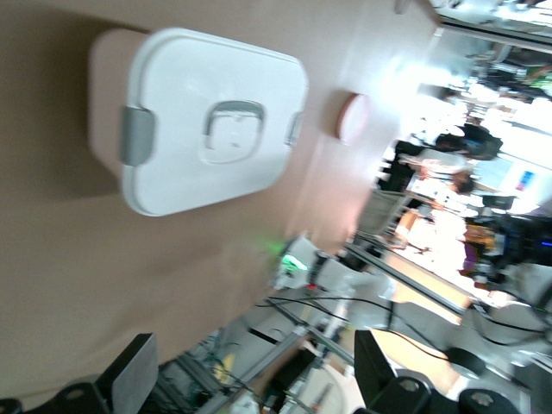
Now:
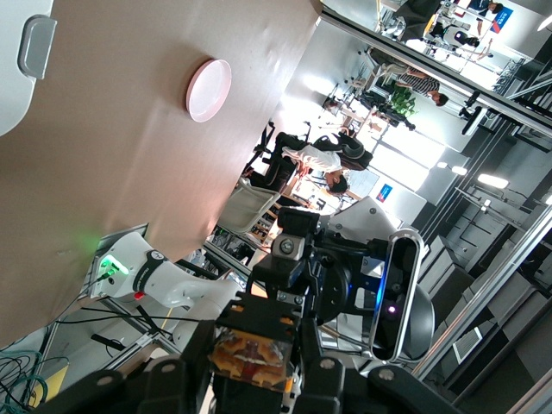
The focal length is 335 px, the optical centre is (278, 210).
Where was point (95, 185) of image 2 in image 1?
[283, 203]
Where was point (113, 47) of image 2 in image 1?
hidden
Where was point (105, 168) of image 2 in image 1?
[289, 191]
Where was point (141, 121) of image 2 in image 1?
[311, 153]
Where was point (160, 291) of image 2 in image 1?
[329, 283]
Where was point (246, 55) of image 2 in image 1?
[379, 83]
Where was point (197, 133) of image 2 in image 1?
[344, 153]
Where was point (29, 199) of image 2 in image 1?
[252, 217]
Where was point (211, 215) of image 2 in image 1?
[352, 219]
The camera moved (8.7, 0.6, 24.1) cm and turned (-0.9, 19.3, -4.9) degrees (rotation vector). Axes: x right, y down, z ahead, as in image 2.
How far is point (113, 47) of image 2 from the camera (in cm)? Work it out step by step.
In image 1: hidden, so can't triangulate
Depth by eye ≈ 59.7 cm
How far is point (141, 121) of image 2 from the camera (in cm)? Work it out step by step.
In image 1: (311, 153)
Lens distortion: small
With the camera's turn undone = (311, 153) rotated by (0.9, -19.3, 4.9) degrees = (202, 144)
Shift in x = 202 - 141 = 61 px
Pixels from centre = 202 - 278 = -76 px
Depth = (focal length * move right - pixels from centre * move ahead) / shift = (335 * 8.7 - (-76) * 24.1) / 61 = (2914.5 - (-1831.6)) / 61 = 4746.1 / 61 = 77.8 cm
